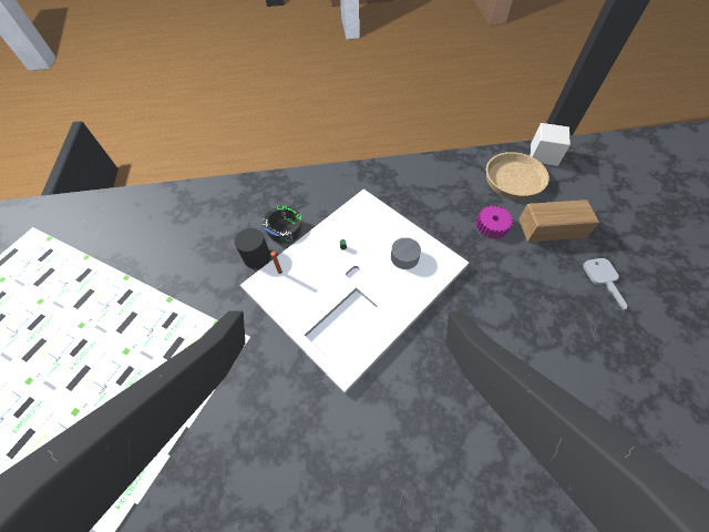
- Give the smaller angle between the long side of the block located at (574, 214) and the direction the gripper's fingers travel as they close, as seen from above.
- 3°
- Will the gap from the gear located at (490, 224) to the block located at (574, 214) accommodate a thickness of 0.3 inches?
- yes
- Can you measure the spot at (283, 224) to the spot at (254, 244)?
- 2.2 inches
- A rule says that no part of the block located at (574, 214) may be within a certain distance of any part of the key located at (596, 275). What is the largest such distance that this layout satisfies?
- 1.1 inches
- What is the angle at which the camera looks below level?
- 58°
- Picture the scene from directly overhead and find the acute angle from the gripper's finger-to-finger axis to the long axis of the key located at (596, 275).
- 80°
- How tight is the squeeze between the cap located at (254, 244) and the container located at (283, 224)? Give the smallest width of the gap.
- 0.3 inches
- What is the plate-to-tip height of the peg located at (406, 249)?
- 0.6 inches
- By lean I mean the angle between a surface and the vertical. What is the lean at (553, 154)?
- 0°
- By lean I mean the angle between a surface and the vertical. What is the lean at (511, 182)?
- 90°
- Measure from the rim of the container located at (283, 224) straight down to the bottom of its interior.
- 0.5 inches
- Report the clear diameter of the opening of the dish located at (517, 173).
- 2.6 inches
